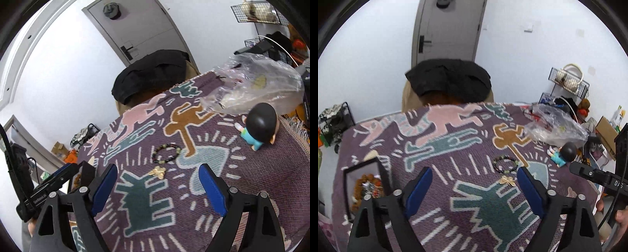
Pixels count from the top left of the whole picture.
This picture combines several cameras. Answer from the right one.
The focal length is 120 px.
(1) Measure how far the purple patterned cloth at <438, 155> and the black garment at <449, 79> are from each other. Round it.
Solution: 45cm
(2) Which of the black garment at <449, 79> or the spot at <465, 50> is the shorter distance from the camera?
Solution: the black garment at <449, 79>
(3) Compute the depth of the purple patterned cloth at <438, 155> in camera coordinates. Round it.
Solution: 29cm
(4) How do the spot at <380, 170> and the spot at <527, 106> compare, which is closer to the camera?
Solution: the spot at <380, 170>
